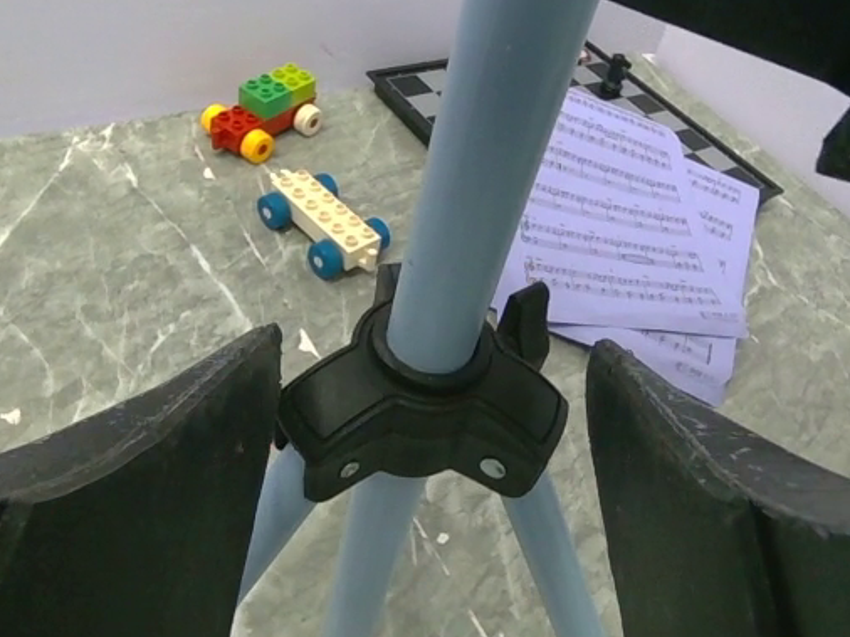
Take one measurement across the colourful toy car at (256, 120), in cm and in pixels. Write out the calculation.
True size ≈ 10.6 cm
Endpoints: (212, 144), (315, 89)
Apparent size = √((315 - 212)² + (144 - 89)²) = 117 px
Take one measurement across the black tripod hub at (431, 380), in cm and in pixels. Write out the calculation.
True size ≈ 5.5 cm
Endpoints: (288, 384), (545, 378)
Apparent size = √((545 - 288)² + (384 - 378)²) = 257 px
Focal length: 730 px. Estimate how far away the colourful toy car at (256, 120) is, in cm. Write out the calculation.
Depth = focal length × true size / apparent size = 730 × 10.6 / 117 = 66.1 cm
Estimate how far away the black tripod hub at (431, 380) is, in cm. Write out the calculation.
Depth = focal length × true size / apparent size = 730 × 5.5 / 257 = 15.6 cm
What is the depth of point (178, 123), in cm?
64.0
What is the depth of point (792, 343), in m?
0.611
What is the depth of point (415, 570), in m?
0.404
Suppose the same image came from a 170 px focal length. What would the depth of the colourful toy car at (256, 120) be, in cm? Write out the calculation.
Depth = focal length × true size / apparent size = 170 × 10.6 / 117 = 15.4 cm
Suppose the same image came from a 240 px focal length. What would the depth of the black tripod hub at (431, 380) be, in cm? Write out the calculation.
Depth = focal length × true size / apparent size = 240 × 5.5 / 257 = 5.1 cm
